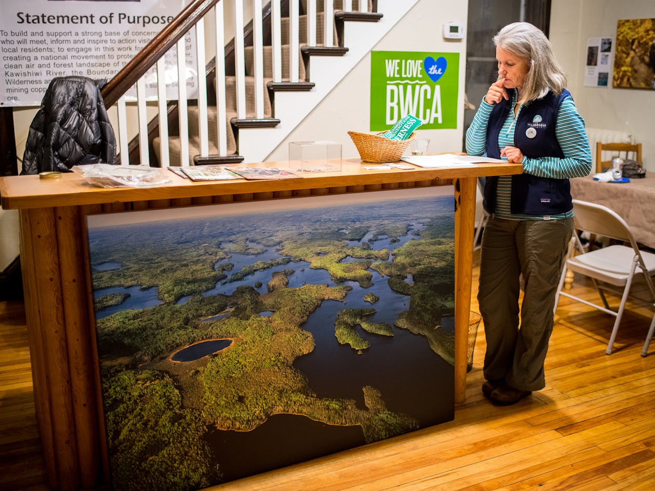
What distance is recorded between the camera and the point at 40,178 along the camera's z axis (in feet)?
7.55

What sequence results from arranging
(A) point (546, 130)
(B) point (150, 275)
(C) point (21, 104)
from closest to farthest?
(B) point (150, 275) < (A) point (546, 130) < (C) point (21, 104)

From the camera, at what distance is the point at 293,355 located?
2.52m

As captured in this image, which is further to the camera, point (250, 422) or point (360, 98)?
point (360, 98)

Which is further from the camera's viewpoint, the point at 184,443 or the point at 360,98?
the point at 360,98

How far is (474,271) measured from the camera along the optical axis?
526cm

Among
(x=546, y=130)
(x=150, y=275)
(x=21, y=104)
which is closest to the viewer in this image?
(x=150, y=275)

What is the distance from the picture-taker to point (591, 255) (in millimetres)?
4016

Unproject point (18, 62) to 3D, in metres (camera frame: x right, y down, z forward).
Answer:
(-2.10, -1.24, 4.37)

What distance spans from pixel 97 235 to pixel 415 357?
1.40 m

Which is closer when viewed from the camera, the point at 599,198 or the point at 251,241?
the point at 251,241

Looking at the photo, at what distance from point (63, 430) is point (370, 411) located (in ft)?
3.95

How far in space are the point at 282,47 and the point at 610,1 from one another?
127 inches

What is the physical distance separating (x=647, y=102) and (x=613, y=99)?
15.4 inches

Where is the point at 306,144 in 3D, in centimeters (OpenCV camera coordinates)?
(-9, -41, 257)

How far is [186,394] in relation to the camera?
2.36m

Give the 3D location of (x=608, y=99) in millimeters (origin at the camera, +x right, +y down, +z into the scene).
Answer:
(2694, -1407, 6103)

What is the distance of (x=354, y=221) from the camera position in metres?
2.58

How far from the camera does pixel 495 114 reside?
9.61 ft

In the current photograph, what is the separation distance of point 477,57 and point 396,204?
3.86 m

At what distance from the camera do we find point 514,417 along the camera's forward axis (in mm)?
2986

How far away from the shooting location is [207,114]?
472 cm

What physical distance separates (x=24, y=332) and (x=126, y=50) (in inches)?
82.1
